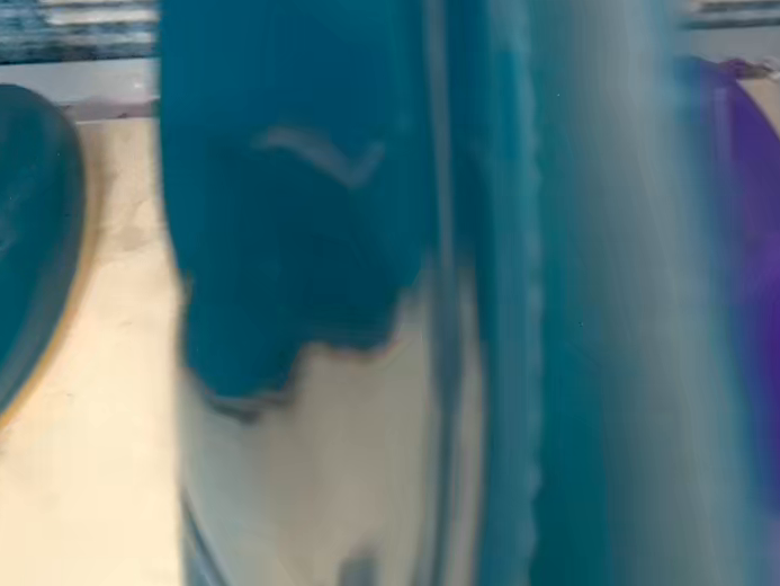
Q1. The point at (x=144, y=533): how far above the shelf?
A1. 0.0 inches

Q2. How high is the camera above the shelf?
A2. 12.4 inches

